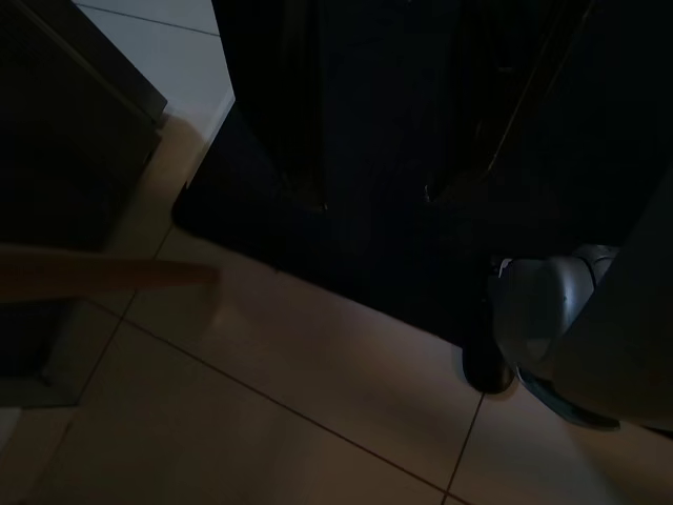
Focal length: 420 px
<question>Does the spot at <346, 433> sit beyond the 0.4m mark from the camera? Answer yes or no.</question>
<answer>Yes</answer>
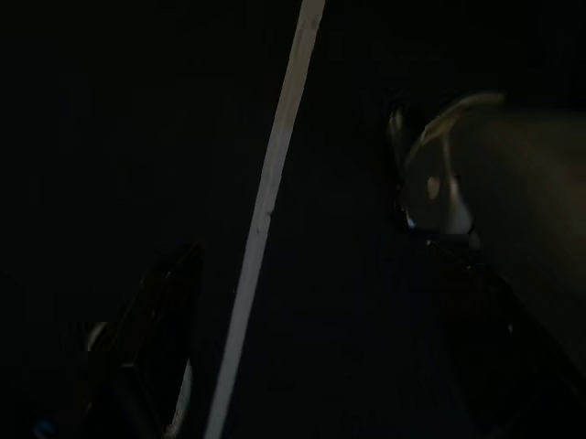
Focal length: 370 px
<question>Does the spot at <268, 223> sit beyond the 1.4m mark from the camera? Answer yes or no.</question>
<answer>No</answer>
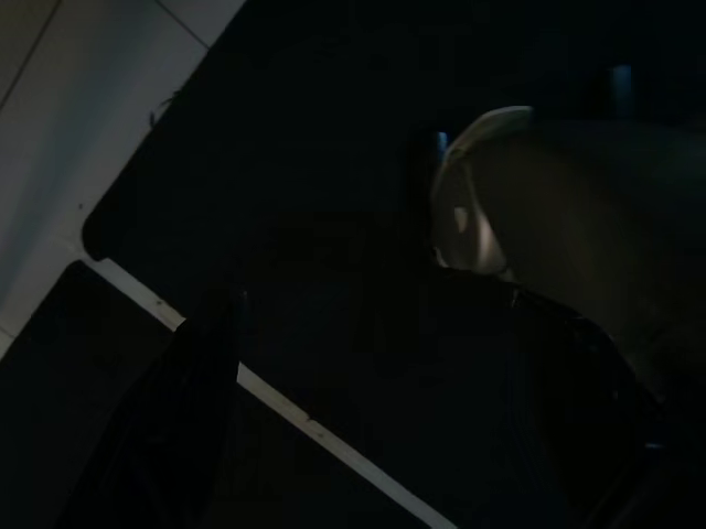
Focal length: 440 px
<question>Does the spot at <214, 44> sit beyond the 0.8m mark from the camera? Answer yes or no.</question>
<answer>No</answer>
